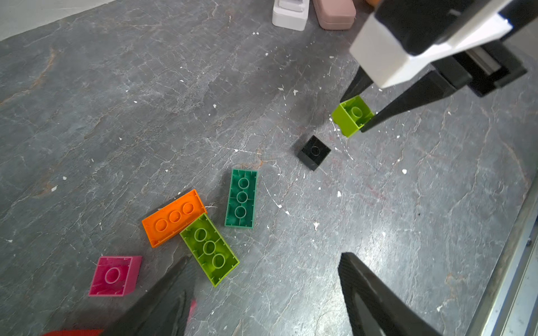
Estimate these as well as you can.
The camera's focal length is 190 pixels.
gripper has to go right for the dark green brick near (241, 198)?
no
Measure the gap from the fingertips to the pink brick near (114, 276). Answer in cm. Round it.
19cm
The orange brick near (174, 217) vs. the long lime brick near (209, 249) — which is nearer the gripper?
the long lime brick
Distance the end effector must still advance to draw level with the dark green brick near (241, 198)? Answer in cm. Round it.
12cm
